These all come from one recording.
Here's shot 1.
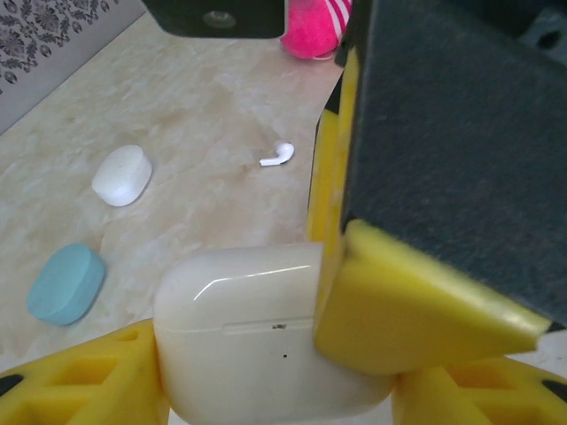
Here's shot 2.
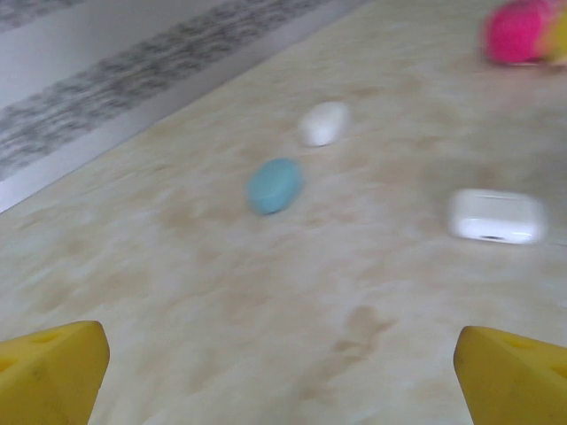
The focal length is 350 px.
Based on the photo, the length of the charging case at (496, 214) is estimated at 7.1 cm.
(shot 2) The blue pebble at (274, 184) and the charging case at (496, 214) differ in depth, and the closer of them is the charging case.
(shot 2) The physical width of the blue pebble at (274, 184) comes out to 6.0 cm.
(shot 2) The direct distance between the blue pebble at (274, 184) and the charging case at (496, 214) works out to 17.9 cm.
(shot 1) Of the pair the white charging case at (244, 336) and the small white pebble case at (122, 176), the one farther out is the small white pebble case.
